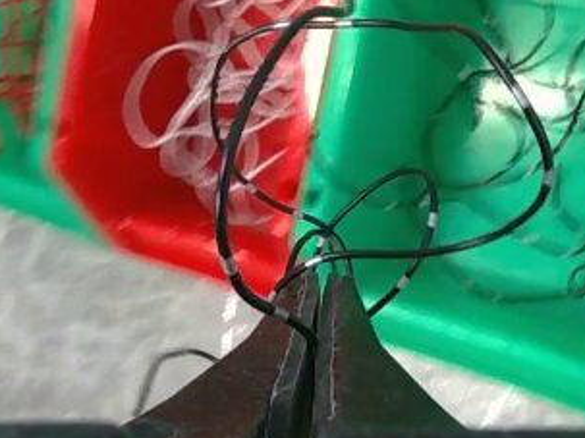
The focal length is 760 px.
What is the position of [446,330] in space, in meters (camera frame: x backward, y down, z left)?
(-0.270, 0.040, -0.056)

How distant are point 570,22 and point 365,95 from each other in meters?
0.09

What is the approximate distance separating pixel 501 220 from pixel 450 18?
84mm

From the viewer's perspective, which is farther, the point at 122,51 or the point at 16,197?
the point at 16,197

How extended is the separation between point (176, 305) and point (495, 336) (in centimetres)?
18.2

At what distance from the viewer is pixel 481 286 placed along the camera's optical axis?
306 millimetres

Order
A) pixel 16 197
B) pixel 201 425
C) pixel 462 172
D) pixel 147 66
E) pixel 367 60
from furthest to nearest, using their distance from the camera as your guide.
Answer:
pixel 16 197
pixel 147 66
pixel 462 172
pixel 367 60
pixel 201 425

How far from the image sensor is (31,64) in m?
0.39

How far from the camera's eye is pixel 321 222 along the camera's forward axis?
10.02 inches

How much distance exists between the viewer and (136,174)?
0.35 metres

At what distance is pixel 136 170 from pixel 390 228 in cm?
12.2

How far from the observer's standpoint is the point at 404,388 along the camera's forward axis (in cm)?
8.9

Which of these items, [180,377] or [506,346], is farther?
[180,377]

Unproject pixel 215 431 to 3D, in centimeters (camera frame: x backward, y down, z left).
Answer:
(-7.7, 2.1, 0.8)

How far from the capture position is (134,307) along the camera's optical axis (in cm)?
40.6

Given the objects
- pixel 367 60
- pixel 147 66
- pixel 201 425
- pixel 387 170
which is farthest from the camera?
pixel 147 66

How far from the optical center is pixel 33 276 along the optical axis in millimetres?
443

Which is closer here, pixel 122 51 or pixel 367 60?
pixel 367 60

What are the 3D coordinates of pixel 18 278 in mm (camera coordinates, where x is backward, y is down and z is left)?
(-450, 34, 157)

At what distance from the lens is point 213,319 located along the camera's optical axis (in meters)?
0.38

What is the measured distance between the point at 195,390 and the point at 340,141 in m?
0.17

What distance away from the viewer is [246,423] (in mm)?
79

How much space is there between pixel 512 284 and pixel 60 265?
0.831 feet
